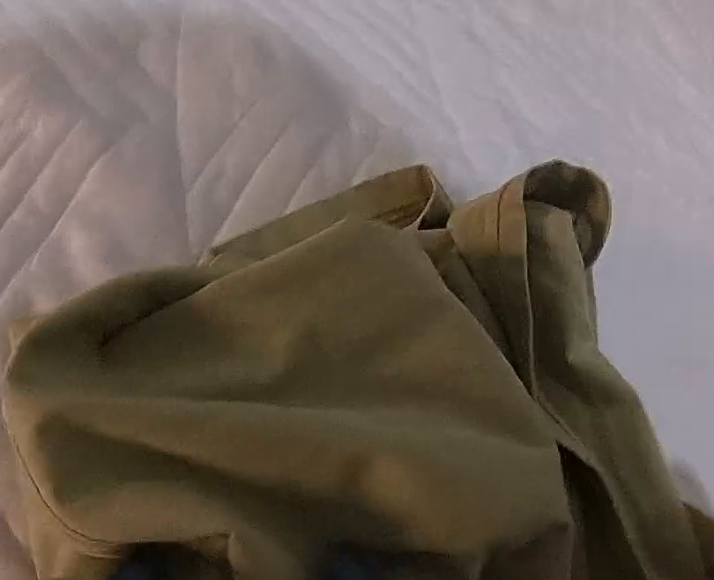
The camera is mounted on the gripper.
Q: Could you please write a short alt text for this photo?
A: A rumpled olive-green garment lies on a pale quilted surface.
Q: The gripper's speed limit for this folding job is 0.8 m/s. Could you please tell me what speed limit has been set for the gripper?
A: 0.8 m/s
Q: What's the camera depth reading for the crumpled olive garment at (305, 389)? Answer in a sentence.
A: The depth of the crumpled olive garment at (305, 389) is 0.167 metres.
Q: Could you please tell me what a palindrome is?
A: A palindrome is a word or phrase that reads the same forwards and backwards, such as "level".
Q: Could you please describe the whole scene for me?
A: A piece of olive-green clothing lies loosely bunched up, with folds and stitched edges showing. Beneath and behind it is a pale quilted cover with stitched lines, and the lighting is rather dim.
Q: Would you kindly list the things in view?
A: Olive-green garment, pale quilted fabric
